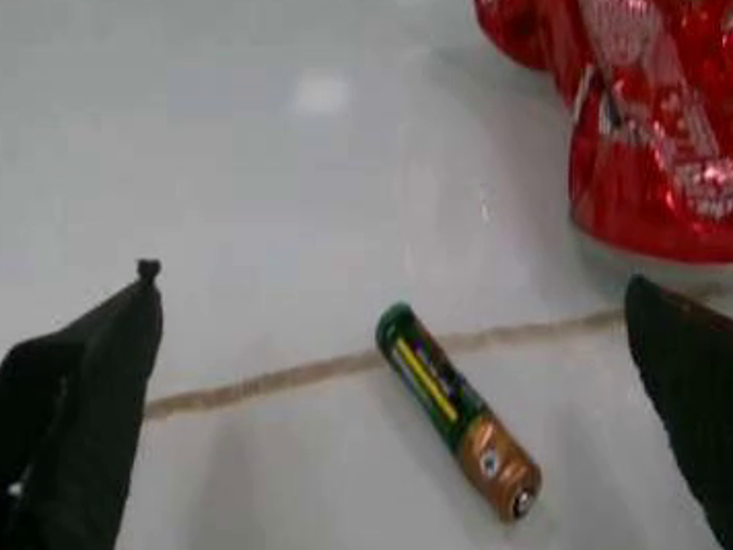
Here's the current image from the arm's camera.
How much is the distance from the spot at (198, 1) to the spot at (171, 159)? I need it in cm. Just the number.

10.1

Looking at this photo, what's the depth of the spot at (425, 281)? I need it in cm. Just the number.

16.2

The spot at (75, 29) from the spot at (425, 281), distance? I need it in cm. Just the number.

18.6

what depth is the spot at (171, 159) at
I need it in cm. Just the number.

20.1

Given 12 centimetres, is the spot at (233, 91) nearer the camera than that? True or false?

false

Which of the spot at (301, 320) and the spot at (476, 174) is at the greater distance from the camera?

spot at (476, 174)

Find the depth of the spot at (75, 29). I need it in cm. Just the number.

26.7

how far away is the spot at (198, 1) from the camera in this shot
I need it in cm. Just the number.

28.1

